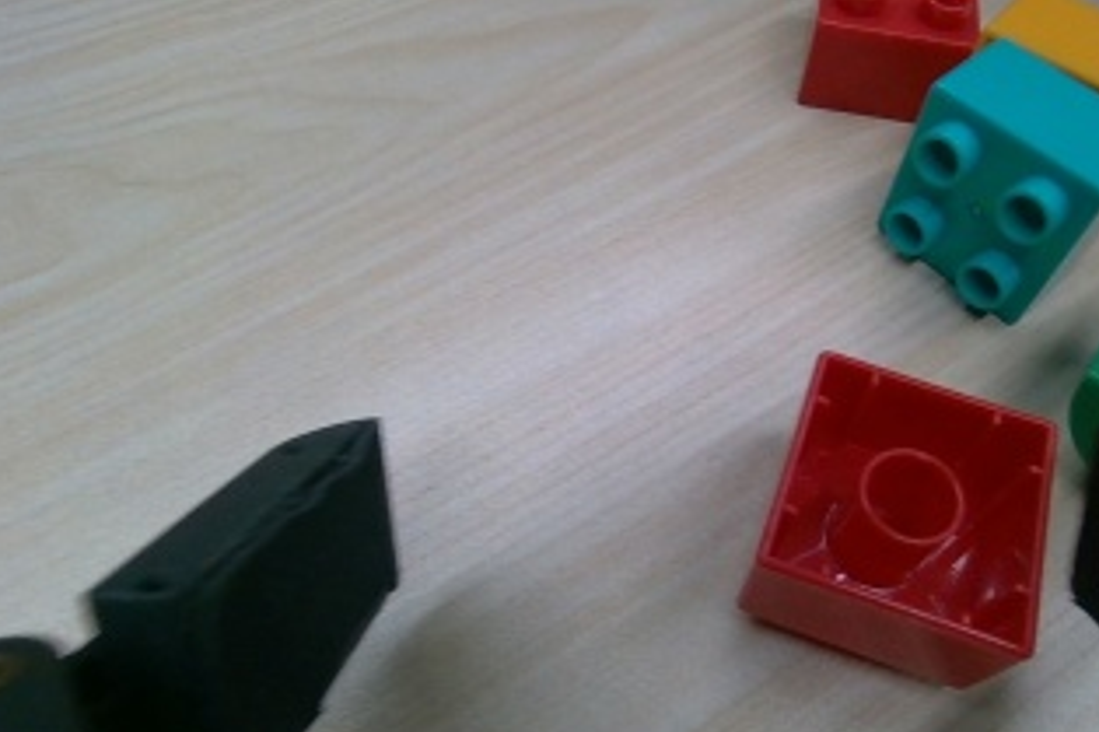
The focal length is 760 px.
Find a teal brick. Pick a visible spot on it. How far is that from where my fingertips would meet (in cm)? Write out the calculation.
Where the fingertips would meet: pixel (729, 467), depth ≈ 11.4 cm
Teal brick: pixel (1027, 148), depth ≈ 11.3 cm
Ahead = object depth - fingertip depth = 11.3 - 11.4 = -0.1 cm
Right of the fingertips ≈ 4.4 cm
Down from the fingertips ≈ -4.7 cm
Distance = √(ahead² + right² + down²) = √((-0.1)² + 4.4² + (-4.7)²) = 6.4 cm
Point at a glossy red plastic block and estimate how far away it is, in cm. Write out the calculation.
Position in the image: (894, 576)
Opposite edges: (873, 661), (962, 395)
Size in pixels = √((962 - 873)² + (661 - 395)²) = 280 px
True size ≈ 3.7 cm
Distance from the camera = focal length × true size / size in pixels = 760 × 3.7 / 280 = 10.0 cm
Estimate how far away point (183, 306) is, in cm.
13.0
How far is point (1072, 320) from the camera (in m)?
0.136
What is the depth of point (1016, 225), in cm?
11.8
